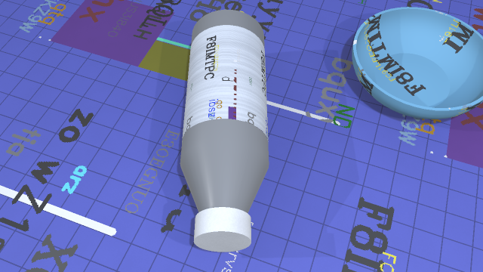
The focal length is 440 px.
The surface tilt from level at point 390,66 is 0°.
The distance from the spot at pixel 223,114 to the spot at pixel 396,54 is 16.8 centimeters.
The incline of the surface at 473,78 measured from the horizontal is 45°.
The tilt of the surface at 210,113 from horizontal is 17°.
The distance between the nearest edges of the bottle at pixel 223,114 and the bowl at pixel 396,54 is 6.1 centimeters.
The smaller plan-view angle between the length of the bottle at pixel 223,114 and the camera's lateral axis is 90°.
